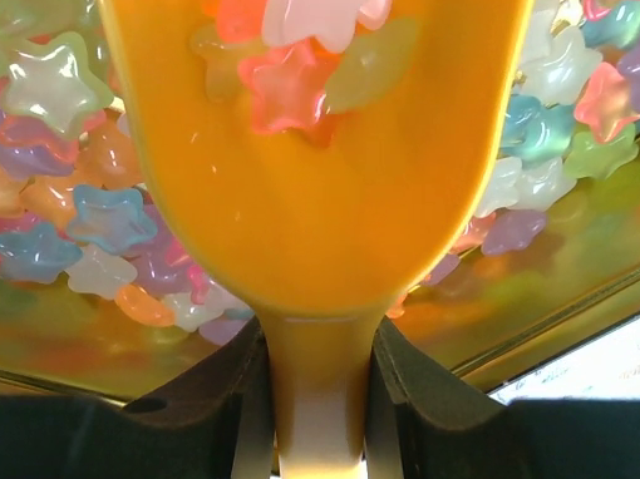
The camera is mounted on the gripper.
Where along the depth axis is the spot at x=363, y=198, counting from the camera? About 3.6 inches from the camera.
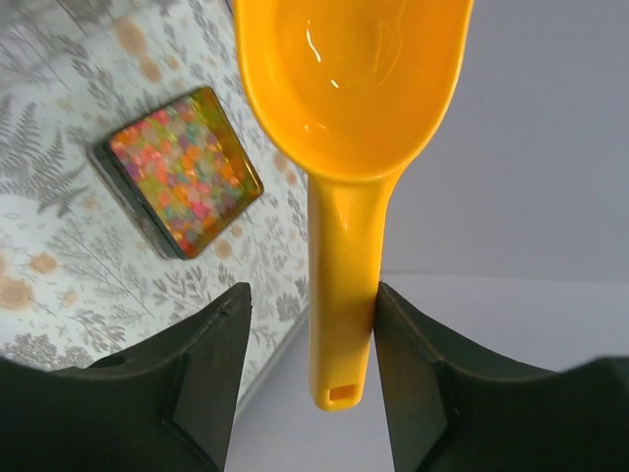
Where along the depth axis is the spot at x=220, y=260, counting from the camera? About 22.9 inches from the camera.
